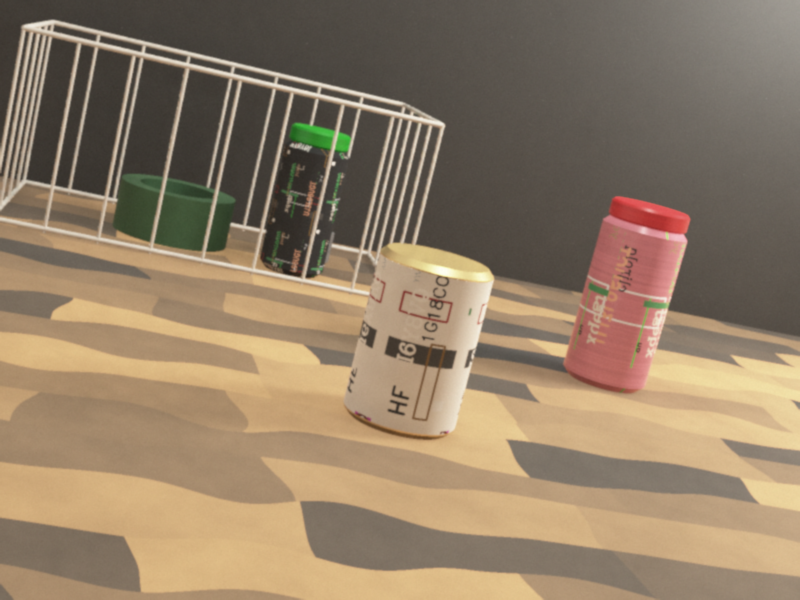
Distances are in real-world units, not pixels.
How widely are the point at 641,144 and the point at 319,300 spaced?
537mm

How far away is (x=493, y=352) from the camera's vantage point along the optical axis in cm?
107.3

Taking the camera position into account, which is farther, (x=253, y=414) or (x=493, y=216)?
(x=493, y=216)

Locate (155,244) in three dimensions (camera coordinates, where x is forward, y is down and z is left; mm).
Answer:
(1175, -52, 229)

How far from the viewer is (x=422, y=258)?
77.3 cm

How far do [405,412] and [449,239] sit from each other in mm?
692

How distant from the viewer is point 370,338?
0.779 metres

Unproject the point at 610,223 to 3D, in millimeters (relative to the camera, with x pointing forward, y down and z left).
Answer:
(1024, -62, -172)

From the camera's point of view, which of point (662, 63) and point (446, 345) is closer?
point (446, 345)

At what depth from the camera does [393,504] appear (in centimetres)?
66.3

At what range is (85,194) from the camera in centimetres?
132.3

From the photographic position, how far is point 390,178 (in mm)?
1416

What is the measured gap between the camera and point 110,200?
52.31 inches

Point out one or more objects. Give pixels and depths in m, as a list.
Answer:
- can [417, 341]: 0.764 m
- jar [304, 201]: 1.163 m

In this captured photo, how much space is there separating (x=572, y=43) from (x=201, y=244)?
0.507 metres

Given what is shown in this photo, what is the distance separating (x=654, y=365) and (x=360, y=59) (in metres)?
0.473

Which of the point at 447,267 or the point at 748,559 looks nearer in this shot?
the point at 748,559

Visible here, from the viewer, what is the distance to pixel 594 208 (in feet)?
4.844
